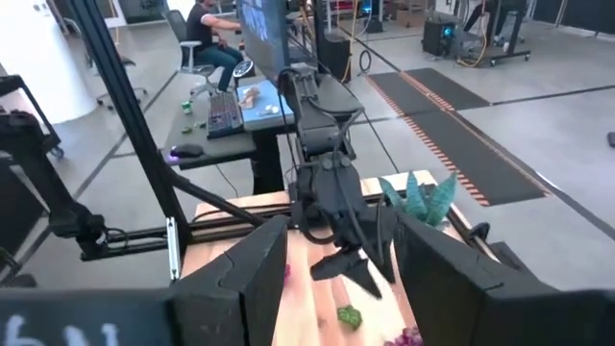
Need depth of the point at <41, 37> from the camera. (Unit: feet) No need to be exact.
Answer: That's 12 feet.
What distance is the point at <551, 129> from the camera at in feet? No need to be exact.
Answer: 10 feet from the camera.
Next, the distance between the point at <320, 90> and the point at <578, 163>. (Unit: feet) No need to be exact.
Answer: ~8 feet
What's the spatial distance between the point at <203, 140> and the point at <321, 307> in feet? No need to be exact.
Answer: Roughly 3 feet.
Is the point at <321, 307> further back in the scene than the point at <320, 90>? Return a boolean.
Answer: false
Which object, the point at <578, 163> or the point at <203, 140>, has more distance to the camera?
Answer: Looks like the point at <578, 163>.
Please report the distance between the lens and the point at <94, 198>. (Unit: feet) No need to be exact.
Answer: Around 9 feet.
Distance of the point at <41, 37> relative to the point at <94, 198> in feet? No need to be exact.
Answer: approx 8 feet
